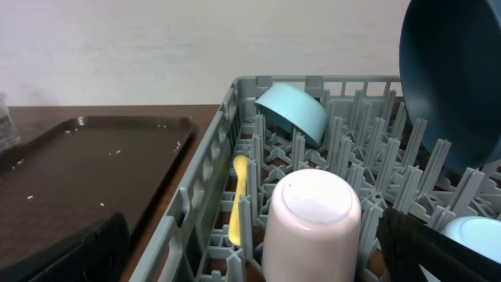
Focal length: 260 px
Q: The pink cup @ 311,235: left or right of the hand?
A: For the pink cup @ 311,235, it's right.
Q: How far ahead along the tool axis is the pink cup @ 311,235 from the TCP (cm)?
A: Estimated 4.4 centimeters.
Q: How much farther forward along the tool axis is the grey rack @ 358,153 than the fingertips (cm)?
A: Approximately 29.0 centimeters.
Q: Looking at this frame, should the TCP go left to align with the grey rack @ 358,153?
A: no
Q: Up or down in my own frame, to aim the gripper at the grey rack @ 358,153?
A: It's down in the gripper's frame.
